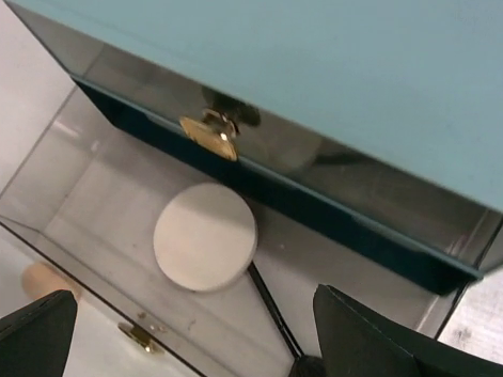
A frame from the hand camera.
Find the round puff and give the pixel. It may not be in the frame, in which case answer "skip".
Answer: <204, 237>
